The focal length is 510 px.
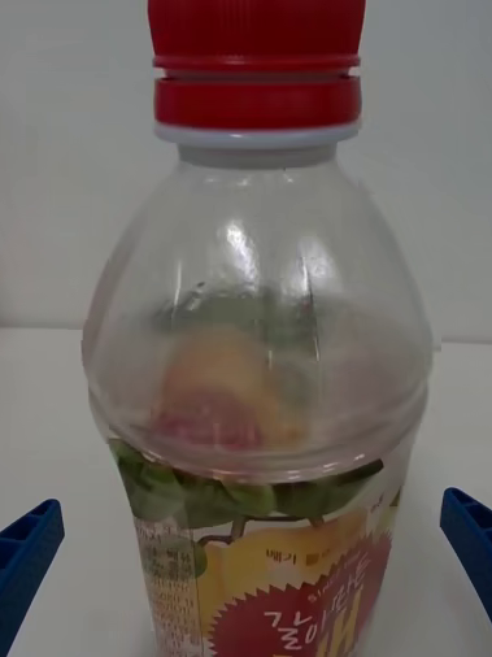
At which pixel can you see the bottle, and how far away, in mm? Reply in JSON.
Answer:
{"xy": [261, 466], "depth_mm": 77}

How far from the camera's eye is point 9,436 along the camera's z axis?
11.46 inches

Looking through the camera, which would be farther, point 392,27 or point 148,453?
point 392,27

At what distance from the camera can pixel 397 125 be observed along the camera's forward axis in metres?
0.322

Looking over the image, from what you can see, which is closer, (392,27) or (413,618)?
(413,618)

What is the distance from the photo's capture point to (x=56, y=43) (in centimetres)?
31.5

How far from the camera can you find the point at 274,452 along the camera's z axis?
0.077m

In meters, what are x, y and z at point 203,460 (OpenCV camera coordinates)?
(-0.007, 0.020, 0.078)

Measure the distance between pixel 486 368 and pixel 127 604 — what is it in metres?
0.277

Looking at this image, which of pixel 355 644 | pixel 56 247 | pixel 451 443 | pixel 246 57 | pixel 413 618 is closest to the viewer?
pixel 246 57

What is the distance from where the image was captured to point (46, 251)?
1.245 feet

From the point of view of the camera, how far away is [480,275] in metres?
0.364

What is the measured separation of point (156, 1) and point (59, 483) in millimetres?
242

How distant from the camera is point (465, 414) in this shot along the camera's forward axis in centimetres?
30.7

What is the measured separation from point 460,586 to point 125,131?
0.317 meters

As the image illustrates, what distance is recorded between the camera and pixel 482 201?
0.340m

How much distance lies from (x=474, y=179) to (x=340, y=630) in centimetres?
30.4

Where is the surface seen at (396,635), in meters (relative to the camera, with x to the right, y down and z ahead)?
(0.059, 0.119, 0.189)
